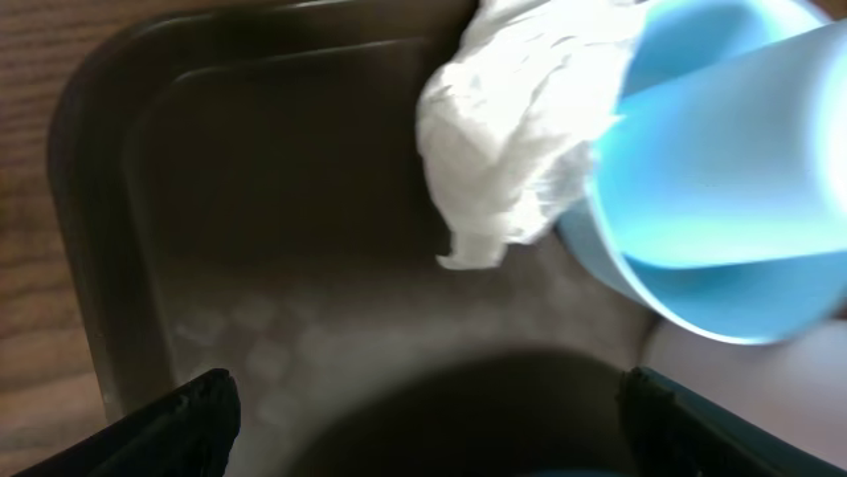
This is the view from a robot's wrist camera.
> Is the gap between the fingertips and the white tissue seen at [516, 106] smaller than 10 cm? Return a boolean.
true
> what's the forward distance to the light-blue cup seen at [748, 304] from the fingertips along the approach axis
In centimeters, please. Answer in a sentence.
The approach-axis offset between the TCP and the light-blue cup seen at [748, 304] is 5.5 cm.
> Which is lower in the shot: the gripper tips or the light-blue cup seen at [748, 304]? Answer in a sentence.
The gripper tips are lower in the shot.
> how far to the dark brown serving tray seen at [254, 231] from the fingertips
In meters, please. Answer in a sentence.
The gap from the gripper tips to the dark brown serving tray seen at [254, 231] is around 0.089 m.
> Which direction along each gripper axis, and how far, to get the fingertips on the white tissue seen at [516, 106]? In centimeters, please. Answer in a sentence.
In the end effector's frame, the offset from the fingertips to the white tissue seen at [516, 106] is 2.6 cm right, 5.3 cm up and 5.4 cm forward.
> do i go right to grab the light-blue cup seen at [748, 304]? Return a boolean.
true
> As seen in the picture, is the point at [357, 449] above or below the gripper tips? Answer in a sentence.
In the picture, the point at [357, 449] is below the gripper tips.
